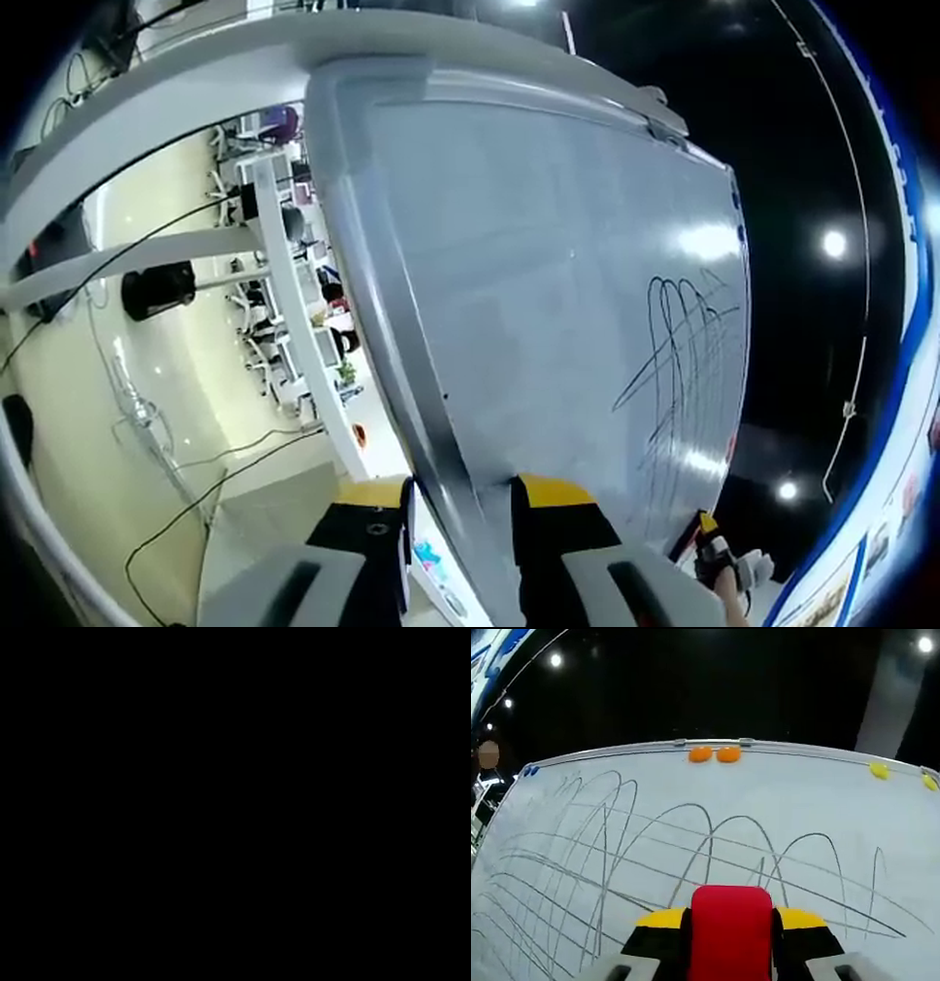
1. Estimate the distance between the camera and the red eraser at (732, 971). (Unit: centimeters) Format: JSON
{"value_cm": 7.5}
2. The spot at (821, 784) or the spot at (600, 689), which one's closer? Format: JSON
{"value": "spot at (821, 784)"}
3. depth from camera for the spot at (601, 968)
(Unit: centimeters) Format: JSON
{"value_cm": 4.9}
